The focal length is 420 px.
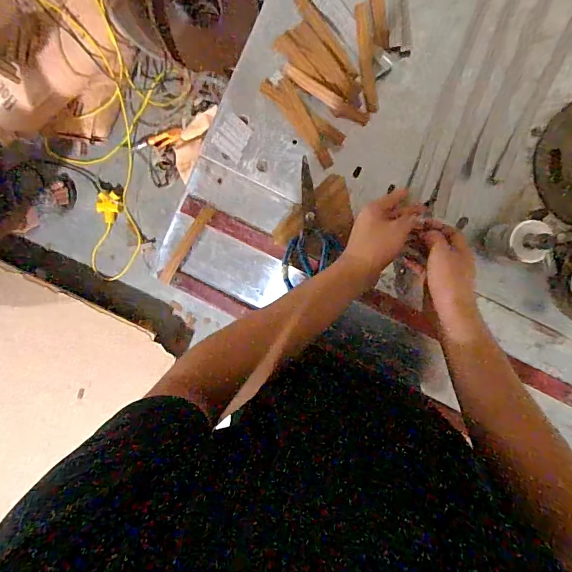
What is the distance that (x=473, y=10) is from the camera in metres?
0.601

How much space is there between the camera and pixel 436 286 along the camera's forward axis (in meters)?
0.516

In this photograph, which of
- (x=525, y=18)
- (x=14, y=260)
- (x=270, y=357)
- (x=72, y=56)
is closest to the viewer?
(x=270, y=357)

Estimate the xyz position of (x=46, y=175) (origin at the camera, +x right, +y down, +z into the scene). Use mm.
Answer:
(-865, -400, 1508)

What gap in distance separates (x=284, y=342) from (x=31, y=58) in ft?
4.469

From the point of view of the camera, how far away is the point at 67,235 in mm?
1650

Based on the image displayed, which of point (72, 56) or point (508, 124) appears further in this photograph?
point (72, 56)

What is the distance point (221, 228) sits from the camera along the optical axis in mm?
691

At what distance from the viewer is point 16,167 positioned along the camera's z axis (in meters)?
1.437

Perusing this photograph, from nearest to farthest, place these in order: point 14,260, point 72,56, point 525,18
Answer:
1. point 525,18
2. point 72,56
3. point 14,260

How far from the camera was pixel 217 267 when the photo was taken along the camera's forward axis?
0.701 metres

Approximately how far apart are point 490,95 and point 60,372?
1.595 m

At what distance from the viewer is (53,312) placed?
4.987 feet

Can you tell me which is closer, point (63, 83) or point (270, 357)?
point (270, 357)

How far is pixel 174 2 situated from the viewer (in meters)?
1.335

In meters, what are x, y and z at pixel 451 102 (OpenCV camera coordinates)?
(0.247, -0.273, 0.623)

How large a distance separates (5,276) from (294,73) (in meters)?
1.292

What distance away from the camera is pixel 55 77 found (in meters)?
1.339

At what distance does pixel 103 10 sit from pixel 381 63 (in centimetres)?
107.4

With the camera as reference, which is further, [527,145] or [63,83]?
[63,83]

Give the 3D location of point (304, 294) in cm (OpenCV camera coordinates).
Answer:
(2.2, 1.0, 50.8)

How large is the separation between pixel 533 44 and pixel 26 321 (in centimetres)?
162.4

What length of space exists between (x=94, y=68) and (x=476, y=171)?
50.21 inches
